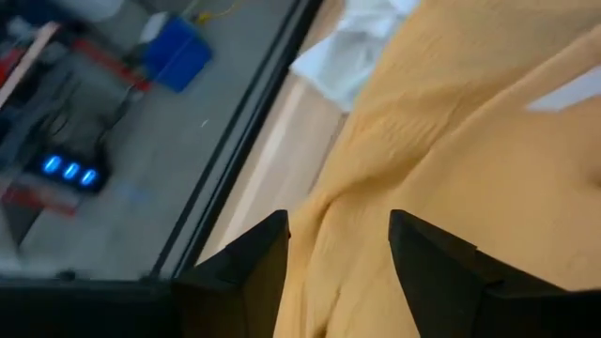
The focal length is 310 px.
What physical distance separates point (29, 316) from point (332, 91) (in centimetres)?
45.6

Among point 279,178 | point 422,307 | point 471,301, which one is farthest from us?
point 279,178

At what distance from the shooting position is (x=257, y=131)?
1.743 feet

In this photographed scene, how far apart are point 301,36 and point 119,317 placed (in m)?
0.619

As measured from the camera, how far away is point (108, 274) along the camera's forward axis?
6.566 feet

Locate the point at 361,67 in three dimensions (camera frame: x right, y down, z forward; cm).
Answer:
(8.7, -15.8, 45.4)

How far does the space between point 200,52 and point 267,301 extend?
289.1 centimetres

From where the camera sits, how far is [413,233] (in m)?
0.082

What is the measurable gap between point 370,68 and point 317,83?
0.090 m

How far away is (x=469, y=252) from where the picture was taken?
0.230 ft

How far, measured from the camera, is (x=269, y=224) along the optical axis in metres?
0.090

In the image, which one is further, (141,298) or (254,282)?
(254,282)

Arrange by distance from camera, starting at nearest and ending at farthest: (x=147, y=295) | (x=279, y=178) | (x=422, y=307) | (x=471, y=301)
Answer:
(x=147, y=295)
(x=471, y=301)
(x=422, y=307)
(x=279, y=178)

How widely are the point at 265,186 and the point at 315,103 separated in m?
0.154

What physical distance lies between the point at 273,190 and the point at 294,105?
0.153 meters

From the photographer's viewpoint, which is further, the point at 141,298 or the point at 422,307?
the point at 422,307

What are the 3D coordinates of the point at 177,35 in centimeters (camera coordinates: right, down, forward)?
(-108.5, -118.3, 259.5)

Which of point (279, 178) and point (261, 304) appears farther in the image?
point (279, 178)

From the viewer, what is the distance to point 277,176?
0.460 metres

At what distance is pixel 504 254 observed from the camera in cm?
24.5

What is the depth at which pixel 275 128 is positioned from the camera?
1.679 ft

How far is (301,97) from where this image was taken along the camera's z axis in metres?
0.511

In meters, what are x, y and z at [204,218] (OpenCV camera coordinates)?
(-0.159, 0.074, 0.489)
